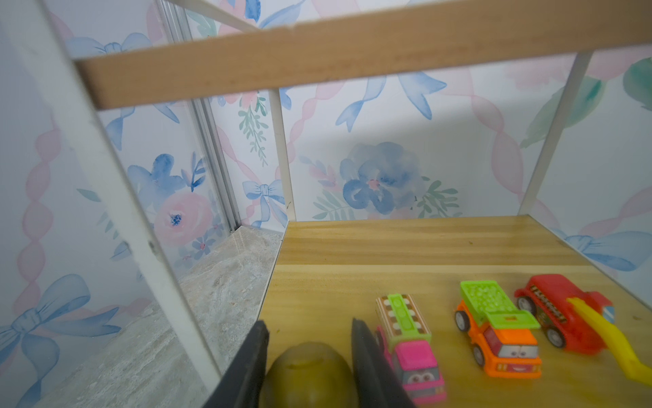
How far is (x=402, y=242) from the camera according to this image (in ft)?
0.823

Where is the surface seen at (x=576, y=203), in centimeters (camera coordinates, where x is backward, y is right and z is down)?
(-32.4, 38.2, -0.1)

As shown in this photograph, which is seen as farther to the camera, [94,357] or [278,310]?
[94,357]

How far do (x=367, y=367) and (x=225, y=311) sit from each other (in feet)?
1.261

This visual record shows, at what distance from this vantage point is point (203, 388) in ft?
0.985

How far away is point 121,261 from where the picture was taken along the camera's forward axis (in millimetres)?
434

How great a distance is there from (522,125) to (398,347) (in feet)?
1.160

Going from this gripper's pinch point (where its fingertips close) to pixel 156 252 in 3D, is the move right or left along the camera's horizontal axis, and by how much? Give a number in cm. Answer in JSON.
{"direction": "left", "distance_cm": 5.0}

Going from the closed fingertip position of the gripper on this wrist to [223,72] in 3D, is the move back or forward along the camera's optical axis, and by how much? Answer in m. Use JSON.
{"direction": "back", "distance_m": 0.040}

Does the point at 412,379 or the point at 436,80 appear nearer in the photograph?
the point at 412,379

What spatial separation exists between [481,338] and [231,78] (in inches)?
7.46

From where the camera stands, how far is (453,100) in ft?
1.103

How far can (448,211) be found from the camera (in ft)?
1.326

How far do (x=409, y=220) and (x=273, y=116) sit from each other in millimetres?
198

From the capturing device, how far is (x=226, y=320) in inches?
15.08

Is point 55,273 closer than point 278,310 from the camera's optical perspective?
No

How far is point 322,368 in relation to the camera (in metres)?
0.076

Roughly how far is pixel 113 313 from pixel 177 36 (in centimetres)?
52.4

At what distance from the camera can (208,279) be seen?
1.534ft

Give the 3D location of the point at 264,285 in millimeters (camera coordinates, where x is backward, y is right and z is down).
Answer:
(-438, -84, 147)

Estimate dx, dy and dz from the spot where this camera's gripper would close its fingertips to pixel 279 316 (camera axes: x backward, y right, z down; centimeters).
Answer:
(-9.7, -2.3, 3.8)

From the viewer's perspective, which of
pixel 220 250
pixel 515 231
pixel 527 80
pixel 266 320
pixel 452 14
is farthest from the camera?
pixel 220 250

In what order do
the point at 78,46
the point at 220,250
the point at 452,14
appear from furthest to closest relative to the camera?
the point at 220,250 → the point at 78,46 → the point at 452,14

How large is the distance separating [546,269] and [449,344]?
0.127 meters

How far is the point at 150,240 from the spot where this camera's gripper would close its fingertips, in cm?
6.7

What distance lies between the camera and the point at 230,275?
1.545 feet

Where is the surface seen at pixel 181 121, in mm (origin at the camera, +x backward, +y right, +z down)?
(-512, -282, -172)
